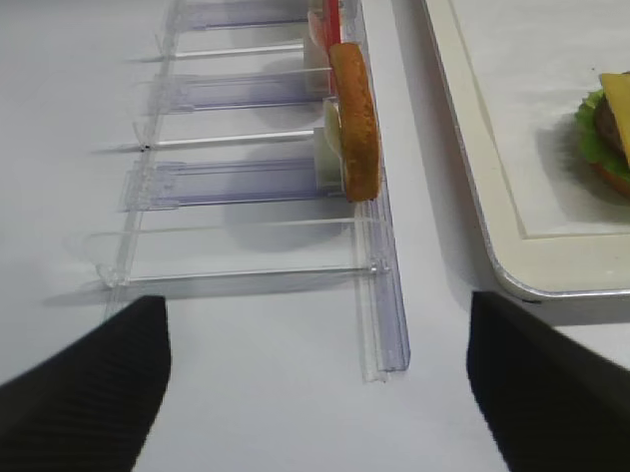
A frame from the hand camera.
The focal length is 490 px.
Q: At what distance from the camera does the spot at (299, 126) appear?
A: 384 mm
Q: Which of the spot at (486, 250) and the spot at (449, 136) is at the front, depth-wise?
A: the spot at (486, 250)
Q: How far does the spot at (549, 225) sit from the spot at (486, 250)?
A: 56 mm
